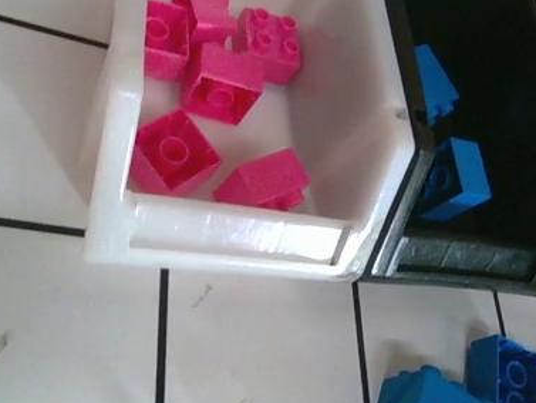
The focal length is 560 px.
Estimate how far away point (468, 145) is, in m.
0.290
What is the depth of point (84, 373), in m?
0.214
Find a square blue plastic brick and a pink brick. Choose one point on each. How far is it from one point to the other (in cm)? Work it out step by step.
Square blue plastic brick: at (504, 372), depth ≈ 28.1 cm
Pink brick: at (223, 80), depth ≈ 25.8 cm
Offset in the image plane ≈ 19.7 cm
Depth offset = 28.1 − 25.8 = 2.3 cm
Total distance = √(offset in the image plane² + depth offset²) = √(19.7² + 2.3²) = 19.8 cm
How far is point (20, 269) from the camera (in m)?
0.219
